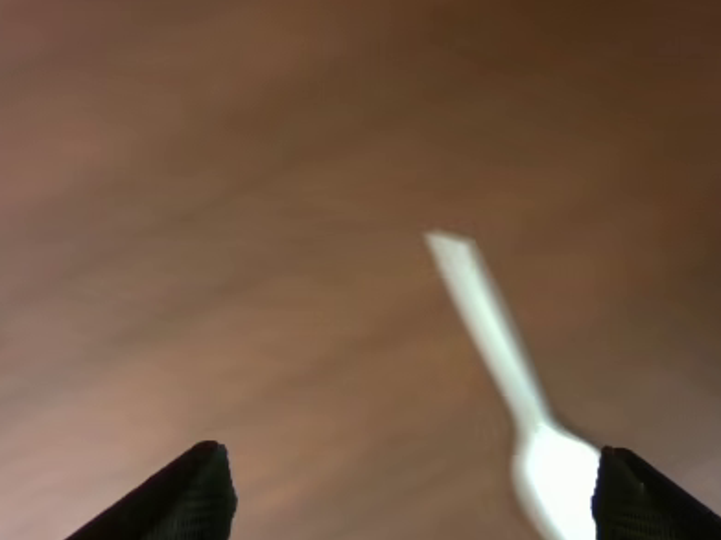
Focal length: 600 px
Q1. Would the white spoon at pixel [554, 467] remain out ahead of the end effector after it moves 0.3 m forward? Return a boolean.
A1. False

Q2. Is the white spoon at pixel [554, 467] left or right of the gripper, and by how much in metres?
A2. Right 0.065 m.

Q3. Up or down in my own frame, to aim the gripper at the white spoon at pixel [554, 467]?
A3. Down.

